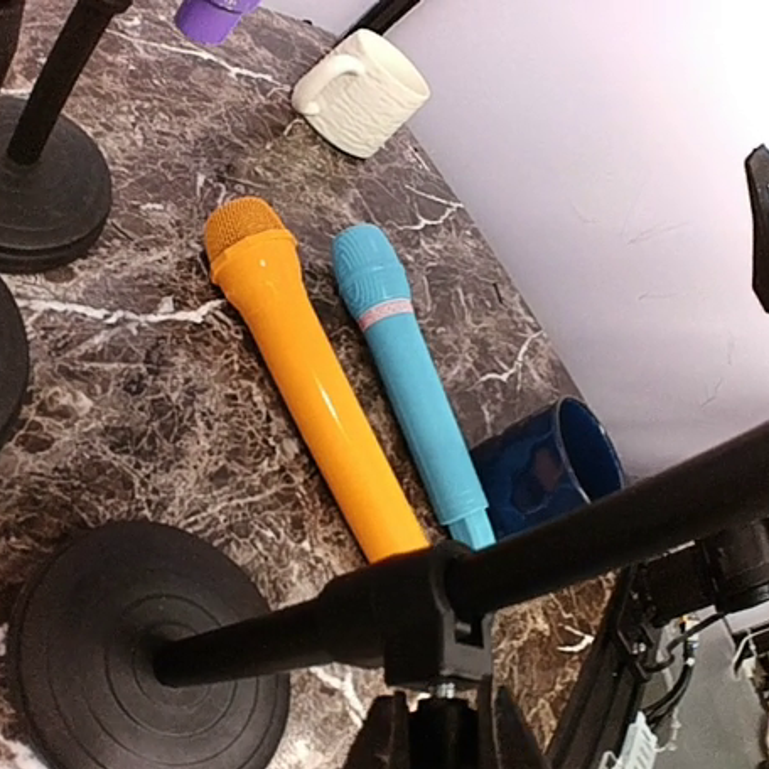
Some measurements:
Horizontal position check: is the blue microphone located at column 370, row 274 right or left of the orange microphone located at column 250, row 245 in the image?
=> right
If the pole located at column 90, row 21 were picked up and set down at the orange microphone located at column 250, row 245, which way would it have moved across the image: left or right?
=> right
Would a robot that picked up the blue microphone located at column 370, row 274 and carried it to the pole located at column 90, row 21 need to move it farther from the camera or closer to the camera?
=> closer
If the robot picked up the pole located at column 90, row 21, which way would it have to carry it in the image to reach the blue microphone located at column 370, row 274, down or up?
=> down
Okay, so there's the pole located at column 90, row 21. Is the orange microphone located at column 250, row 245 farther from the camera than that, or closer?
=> farther
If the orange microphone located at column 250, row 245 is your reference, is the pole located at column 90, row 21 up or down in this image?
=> up
